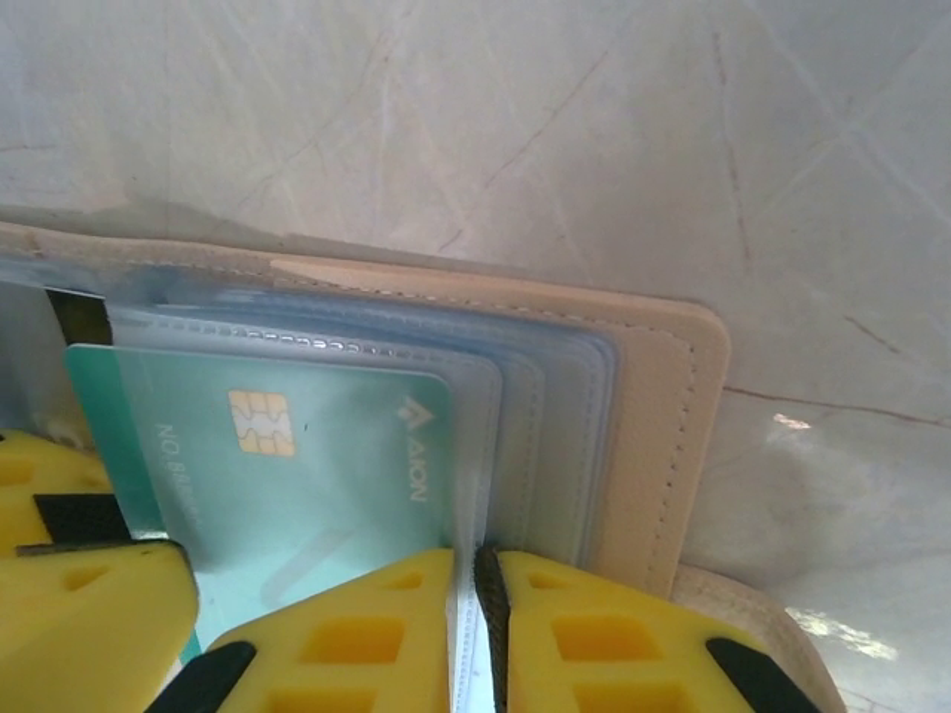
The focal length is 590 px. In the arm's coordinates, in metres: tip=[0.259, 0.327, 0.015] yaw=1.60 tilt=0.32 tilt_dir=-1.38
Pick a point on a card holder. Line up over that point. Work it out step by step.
Card holder: pixel (669, 431)
Going straight down, the gripper lands at: (477, 578)
Offset right in the picture ≈ 0.025 m
Offset up in the picture ≈ 0.031 m
Picture right, in the arm's axes = (cos(yaw), sin(yaw)) = (cos(1.60), sin(1.60)) = (-0.029, 1.000)
Picture up, in the arm's axes = (-sin(yaw), cos(yaw)) = (-1.000, -0.029)
Move = offset right · picture right + offset up · picture up = 0.025 · (-0.029, 1.000) + 0.031 · (-1.000, -0.029) = (-0.032, 0.024) m
New position = tip + move = (0.259, 0.327) + (-0.032, 0.024) = (0.227, 0.351) m
Length of the move = √((-0.032)² + 0.024²) = 0.040 m
Lined up to begin with (within 0.02 m)? 0.040 ≥ 0.02, so no
